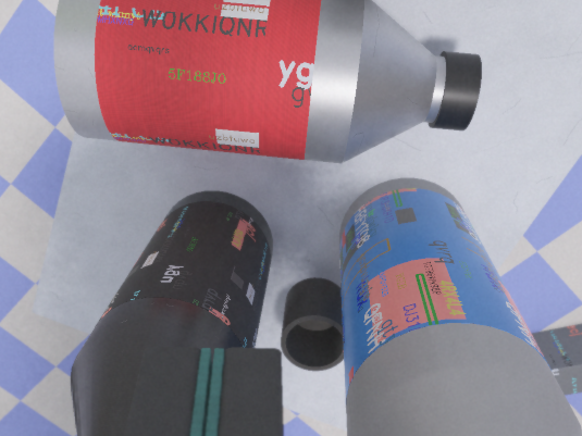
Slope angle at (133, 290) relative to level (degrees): 90
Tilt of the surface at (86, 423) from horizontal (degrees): 62
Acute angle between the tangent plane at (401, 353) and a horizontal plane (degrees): 90
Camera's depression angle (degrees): 66
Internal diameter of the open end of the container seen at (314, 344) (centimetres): 3.0
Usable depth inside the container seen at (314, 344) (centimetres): 3.3
